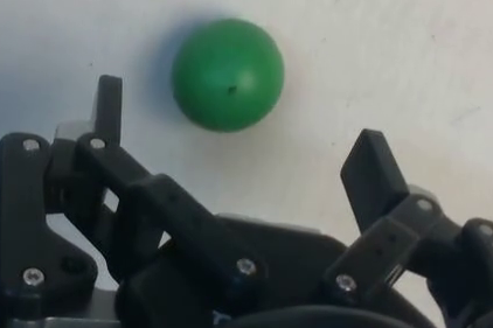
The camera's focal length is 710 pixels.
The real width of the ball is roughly four centimetres.
